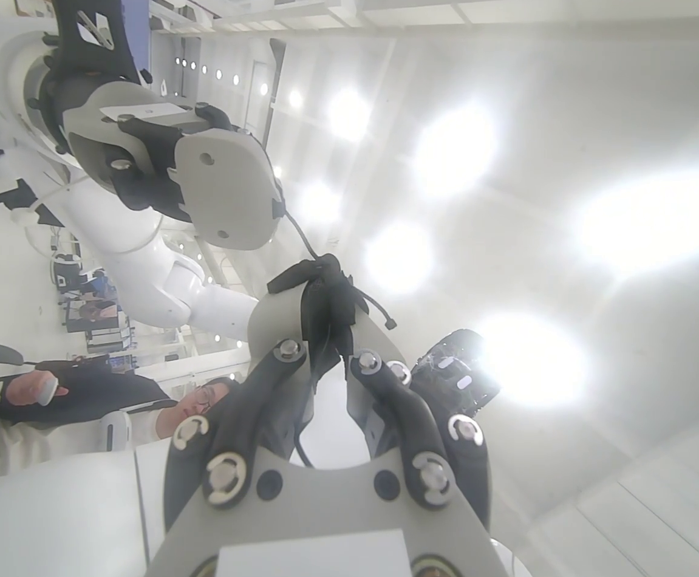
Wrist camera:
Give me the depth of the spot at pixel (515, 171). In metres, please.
I'd estimate 3.753 metres.
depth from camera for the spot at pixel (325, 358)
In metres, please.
0.119 metres from the camera.
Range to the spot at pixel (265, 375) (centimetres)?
The depth is 8.5 centimetres.
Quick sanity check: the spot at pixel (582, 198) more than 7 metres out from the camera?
No.
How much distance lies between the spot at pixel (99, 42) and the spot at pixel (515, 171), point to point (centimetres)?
About 451.7 centimetres apart.
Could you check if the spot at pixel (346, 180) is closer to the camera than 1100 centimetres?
Yes.
